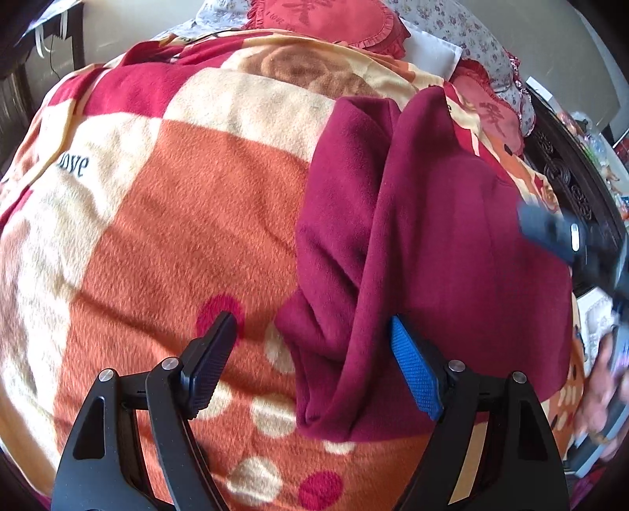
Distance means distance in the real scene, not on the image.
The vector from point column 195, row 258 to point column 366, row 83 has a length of twenty-seven centimetres.
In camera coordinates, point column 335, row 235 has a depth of twelve centimetres.
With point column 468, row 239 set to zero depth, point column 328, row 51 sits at eight centimetres.
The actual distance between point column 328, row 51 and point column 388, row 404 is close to thirty-five centimetres.
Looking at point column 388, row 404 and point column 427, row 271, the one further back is point column 427, row 271.
